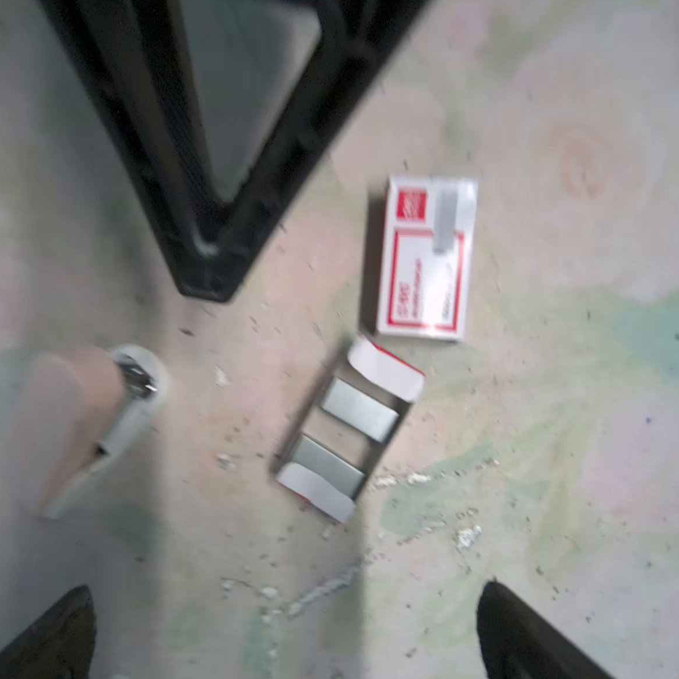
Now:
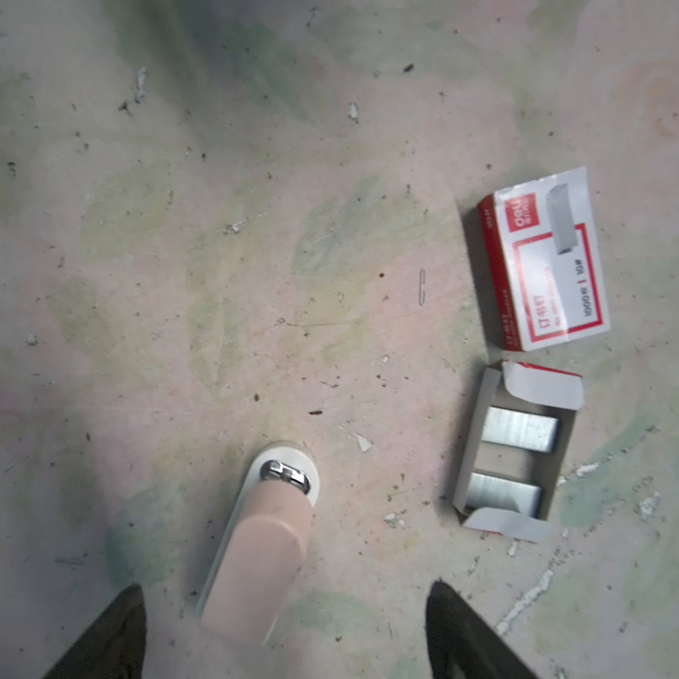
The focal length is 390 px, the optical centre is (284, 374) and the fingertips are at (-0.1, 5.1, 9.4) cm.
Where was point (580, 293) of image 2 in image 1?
[443, 296]
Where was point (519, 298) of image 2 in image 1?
[386, 281]
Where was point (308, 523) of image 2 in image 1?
[111, 394]
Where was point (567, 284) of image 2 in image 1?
[434, 284]
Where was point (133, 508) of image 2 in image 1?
out of view
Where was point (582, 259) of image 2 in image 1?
[453, 265]
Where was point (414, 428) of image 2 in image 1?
[270, 379]
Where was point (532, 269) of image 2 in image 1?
[405, 258]
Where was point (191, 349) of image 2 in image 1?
[97, 235]
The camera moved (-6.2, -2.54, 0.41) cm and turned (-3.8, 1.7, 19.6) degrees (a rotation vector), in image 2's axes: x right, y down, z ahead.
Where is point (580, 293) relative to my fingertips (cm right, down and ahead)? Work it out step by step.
In image 1: (443, 296)
Lens distortion: small
Without the rotation = (443, 296) rotated by (3.8, -1.7, -19.6) degrees = (393, 222)
Disparity in x = 393 - 580 = -187 px
Pixels from centre = 393 - 284 = 109 px
Depth = (focal length × move right - pixels from centre × move ahead) / disparity = (390 × (-6.2) - 109 × 0.41) / (-187) = (-2418 - 44.69) / (-187) = -2462.69 / (-187) = 13.2 cm
Right of the camera ≈ 10.1 cm
Down from the camera ≈ -2.6 cm
From the fingertips = (right, down, depth) - fingertips = (10.1, -2.6, 13.2) - (-0.1, 5.1, 9.4) = (10.2, -7.7, 3.8) cm
Between the fingers? no
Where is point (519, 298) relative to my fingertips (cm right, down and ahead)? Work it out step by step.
In image 1: (386, 281)
Lens distortion: small
Without the rotation = (386, 281) rotated by (3.8, -1.7, -19.6) degrees = (334, 227)
Disparity in x = 334 - 519 = -185 px
Pixels from centre = 334 - 284 = 50 px
Depth = (focal length × move right - pixels from centre × move ahead) / disparity = (390 × (-6.2) - 50 × 0.41) / (-185) = (-2418 - 20.5) / (-185) = -2438.5 / (-185) = 13.2 cm
Right of the camera ≈ 8.0 cm
Down from the camera ≈ -2.4 cm
From the fingertips = (right, down, depth) - fingertips = (8.0, -2.4, 13.2) - (-0.1, 5.1, 9.4) = (8.1, -7.5, 3.8) cm
Between the fingers? no
